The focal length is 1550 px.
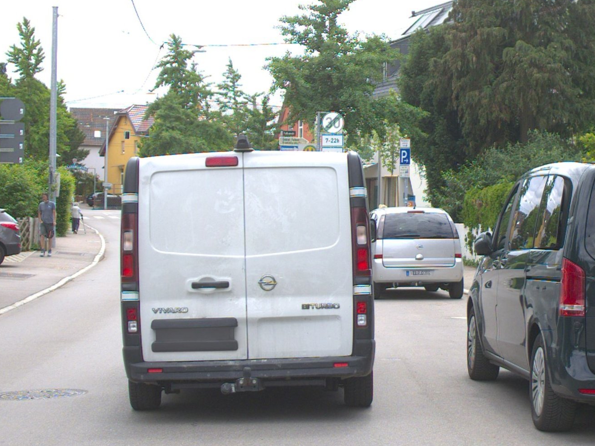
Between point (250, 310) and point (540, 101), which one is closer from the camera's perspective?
point (250, 310)

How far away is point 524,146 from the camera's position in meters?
46.0

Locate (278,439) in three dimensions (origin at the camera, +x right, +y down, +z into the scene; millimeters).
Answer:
(-122, 1427, 10246)

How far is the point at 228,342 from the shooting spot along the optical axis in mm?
10784

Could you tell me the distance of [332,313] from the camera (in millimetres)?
10713

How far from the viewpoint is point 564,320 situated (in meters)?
9.95

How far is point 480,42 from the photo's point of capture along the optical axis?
147 feet

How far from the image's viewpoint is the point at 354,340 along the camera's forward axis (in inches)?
422

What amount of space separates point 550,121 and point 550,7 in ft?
15.8

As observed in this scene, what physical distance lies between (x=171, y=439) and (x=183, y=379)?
44cm

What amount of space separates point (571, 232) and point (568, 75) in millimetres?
33746

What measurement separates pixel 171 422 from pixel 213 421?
0.34 metres

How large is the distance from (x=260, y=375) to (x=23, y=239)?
107 feet

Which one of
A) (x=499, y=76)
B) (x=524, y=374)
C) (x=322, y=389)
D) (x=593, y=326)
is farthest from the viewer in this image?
(x=499, y=76)

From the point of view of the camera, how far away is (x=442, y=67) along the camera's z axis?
48.2 m

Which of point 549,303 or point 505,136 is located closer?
point 549,303

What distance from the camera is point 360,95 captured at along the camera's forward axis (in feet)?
136

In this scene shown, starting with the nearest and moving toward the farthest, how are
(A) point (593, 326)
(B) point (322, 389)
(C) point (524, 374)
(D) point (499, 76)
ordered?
1. (A) point (593, 326)
2. (B) point (322, 389)
3. (C) point (524, 374)
4. (D) point (499, 76)

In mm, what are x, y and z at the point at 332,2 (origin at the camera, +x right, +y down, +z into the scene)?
(985, -6142, 43252)

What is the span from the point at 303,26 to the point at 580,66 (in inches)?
331

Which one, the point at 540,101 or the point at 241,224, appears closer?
the point at 241,224

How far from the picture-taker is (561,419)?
1016 cm

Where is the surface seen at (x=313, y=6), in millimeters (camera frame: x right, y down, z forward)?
(448, -5952, 42864)
